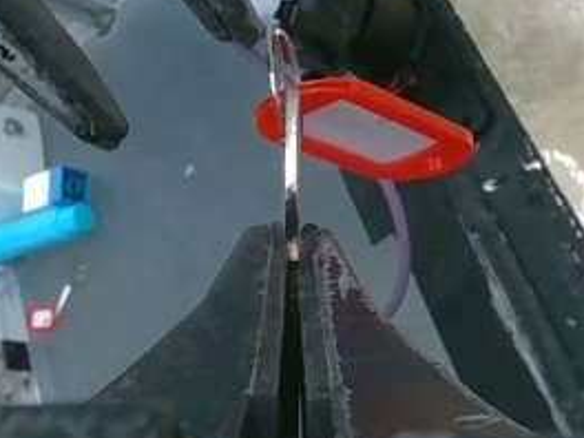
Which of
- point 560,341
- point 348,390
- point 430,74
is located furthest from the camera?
point 430,74

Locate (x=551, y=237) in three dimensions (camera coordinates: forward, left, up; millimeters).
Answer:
(563, -152, -10)

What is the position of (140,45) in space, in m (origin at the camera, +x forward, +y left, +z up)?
(0.869, 0.138, 0.159)

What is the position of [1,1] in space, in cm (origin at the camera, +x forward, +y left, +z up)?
(11.7, 3.6, 2.7)

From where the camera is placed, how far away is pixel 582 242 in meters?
0.55

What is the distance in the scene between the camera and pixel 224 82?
77.7 centimetres

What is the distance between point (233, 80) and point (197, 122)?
4.9cm

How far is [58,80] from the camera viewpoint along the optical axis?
0.12 metres

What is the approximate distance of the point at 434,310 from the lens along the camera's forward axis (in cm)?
60.5

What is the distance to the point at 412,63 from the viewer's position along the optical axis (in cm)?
64.8

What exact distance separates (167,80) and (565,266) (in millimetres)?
410

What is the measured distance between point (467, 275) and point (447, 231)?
1.27 inches

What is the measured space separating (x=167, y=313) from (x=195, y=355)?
2.276 ft

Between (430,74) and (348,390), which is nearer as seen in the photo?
(348,390)

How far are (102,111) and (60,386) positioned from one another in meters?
0.76

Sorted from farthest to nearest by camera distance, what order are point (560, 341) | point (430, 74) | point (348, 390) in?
1. point (430, 74)
2. point (560, 341)
3. point (348, 390)

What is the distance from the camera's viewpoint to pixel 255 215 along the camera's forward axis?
72.7 centimetres

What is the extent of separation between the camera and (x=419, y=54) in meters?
0.65

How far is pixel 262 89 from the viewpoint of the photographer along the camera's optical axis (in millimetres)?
746

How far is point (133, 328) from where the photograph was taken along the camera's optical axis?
80.3 cm

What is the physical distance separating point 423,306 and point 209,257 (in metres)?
0.21
